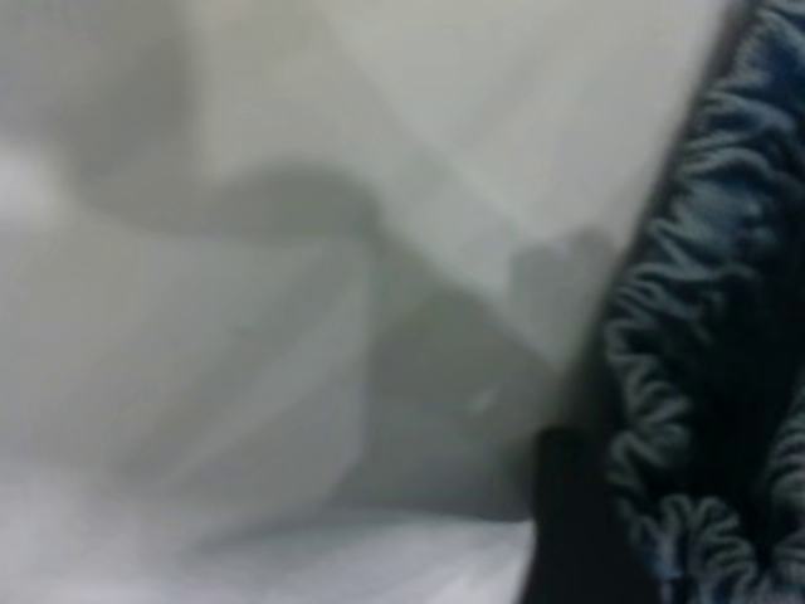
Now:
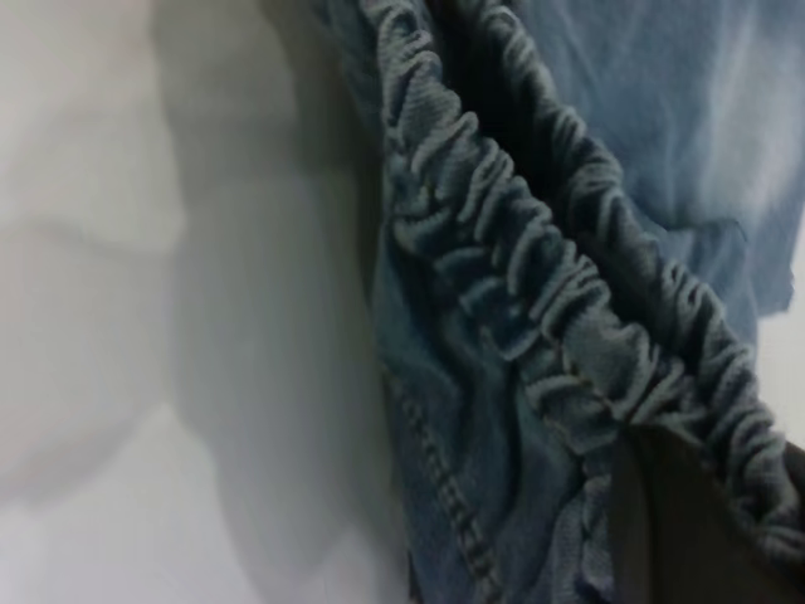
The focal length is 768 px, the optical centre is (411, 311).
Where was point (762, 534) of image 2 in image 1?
on the gripper
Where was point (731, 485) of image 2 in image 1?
on the gripper
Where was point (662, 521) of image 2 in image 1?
on the gripper
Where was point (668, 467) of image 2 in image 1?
on the gripper
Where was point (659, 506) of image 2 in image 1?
on the gripper
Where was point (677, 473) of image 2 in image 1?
on the gripper
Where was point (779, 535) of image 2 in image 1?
on the gripper
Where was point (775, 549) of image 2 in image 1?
on the gripper
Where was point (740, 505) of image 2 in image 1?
on the gripper
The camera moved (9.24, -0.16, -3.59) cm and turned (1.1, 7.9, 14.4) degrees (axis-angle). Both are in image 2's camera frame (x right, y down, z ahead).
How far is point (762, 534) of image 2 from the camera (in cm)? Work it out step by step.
Same point in image 1: it moves with the camera, so can't triangulate
Estimated depth: about 10.1 cm
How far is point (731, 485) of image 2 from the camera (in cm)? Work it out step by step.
Same point in image 1: it moves with the camera, so can't triangulate
Estimated depth: about 11.0 cm
